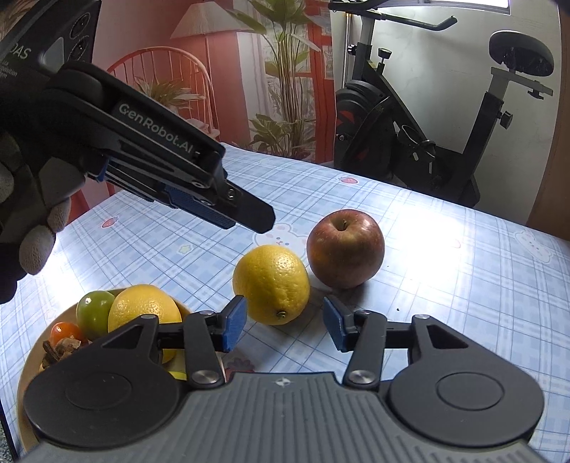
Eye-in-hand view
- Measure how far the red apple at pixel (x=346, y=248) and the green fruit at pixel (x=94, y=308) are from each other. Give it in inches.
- ~7.7 in
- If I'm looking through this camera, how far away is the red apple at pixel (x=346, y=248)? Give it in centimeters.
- I'd estimate 18.6 cm.
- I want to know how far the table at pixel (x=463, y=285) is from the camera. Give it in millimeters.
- Approximately 201 mm.
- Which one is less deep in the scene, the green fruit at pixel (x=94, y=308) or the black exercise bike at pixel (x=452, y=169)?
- The green fruit is the nearer one.
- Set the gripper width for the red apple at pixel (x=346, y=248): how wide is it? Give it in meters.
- 0.062 m
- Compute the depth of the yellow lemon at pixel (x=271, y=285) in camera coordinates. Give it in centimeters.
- 16.6 cm.
